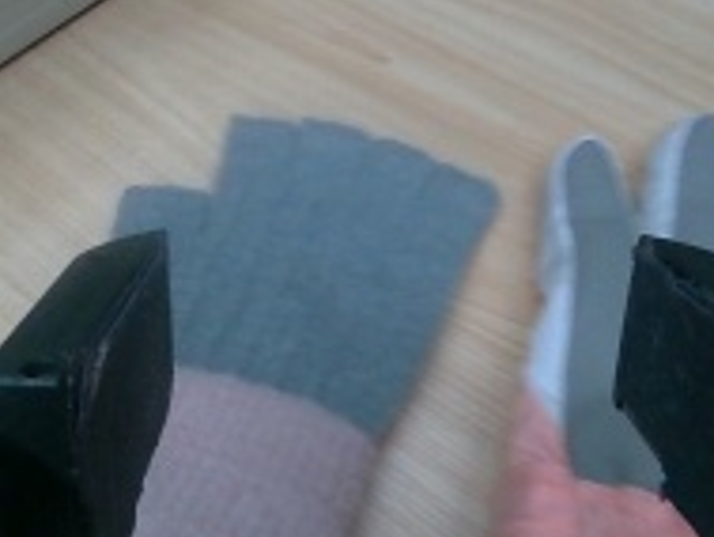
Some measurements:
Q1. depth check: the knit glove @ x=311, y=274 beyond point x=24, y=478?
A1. yes

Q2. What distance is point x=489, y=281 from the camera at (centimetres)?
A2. 25.9

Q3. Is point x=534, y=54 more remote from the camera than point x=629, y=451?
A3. yes

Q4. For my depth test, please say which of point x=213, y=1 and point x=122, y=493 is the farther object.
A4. point x=213, y=1

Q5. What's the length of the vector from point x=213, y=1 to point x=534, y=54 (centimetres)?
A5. 13.0

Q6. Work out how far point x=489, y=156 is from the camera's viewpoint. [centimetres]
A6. 28.9

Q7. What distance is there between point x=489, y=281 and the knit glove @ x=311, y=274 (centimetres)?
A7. 5.7

